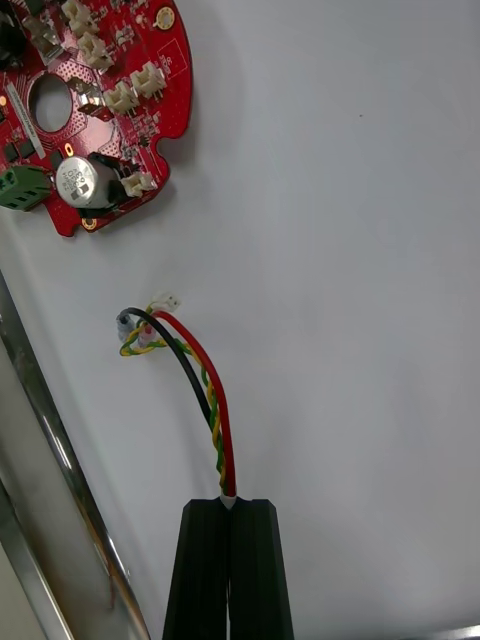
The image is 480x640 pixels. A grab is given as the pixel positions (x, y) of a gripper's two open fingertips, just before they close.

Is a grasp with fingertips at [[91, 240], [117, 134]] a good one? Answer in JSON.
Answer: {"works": true}

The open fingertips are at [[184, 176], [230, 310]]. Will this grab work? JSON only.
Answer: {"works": false, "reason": "misses"}

